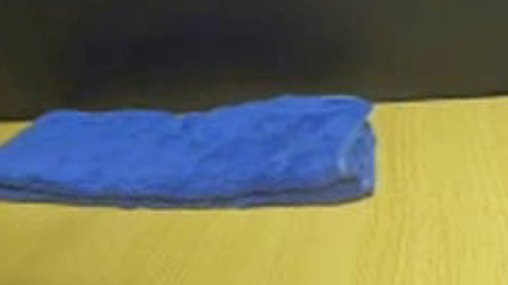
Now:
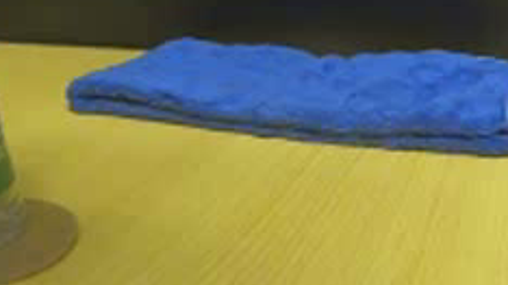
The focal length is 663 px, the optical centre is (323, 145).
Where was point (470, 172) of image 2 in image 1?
[313, 223]
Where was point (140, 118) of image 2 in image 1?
[19, 201]
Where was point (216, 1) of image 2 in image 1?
[71, 73]
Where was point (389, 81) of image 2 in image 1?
[232, 136]
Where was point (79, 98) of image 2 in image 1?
out of view
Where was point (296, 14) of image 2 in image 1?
[144, 77]
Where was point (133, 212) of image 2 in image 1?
out of view
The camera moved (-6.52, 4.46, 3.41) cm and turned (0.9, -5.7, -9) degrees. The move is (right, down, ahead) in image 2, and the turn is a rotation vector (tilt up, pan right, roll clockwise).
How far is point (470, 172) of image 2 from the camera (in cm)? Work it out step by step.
In image 1: (313, 223)
Lens distortion: too large to triangulate
Depth ≈ 37.5 cm
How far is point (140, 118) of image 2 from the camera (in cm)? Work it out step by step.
In image 1: (19, 201)
Lens distortion: too large to triangulate
Depth ≈ 45.5 cm
